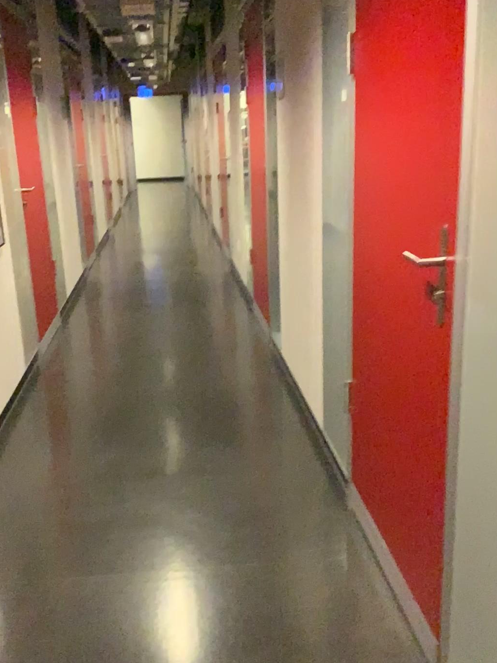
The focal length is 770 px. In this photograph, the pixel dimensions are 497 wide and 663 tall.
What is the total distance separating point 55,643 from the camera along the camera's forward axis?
7.00 ft

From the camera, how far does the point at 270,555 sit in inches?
101

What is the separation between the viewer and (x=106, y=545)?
264 centimetres

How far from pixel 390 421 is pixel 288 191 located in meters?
2.11

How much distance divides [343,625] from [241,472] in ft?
3.56

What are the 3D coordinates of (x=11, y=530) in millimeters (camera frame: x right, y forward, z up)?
(-866, 2767, -729)

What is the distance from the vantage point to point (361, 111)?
2.37 m

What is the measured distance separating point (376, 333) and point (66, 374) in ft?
8.92

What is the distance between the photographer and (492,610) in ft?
5.11

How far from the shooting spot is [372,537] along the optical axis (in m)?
2.46

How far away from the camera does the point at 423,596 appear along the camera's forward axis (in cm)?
199

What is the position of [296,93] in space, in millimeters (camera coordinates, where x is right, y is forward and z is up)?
(226, 3767, 1140)

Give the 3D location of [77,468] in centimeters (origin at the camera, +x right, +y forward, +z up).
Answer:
(-74, 328, -59)

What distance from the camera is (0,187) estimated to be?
13.4 feet

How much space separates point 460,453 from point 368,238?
2.89 feet

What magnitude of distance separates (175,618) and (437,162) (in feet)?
4.76

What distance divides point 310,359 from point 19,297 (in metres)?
1.79

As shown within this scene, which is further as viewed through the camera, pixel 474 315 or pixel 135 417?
pixel 135 417

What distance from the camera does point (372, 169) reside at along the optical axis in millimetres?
2275
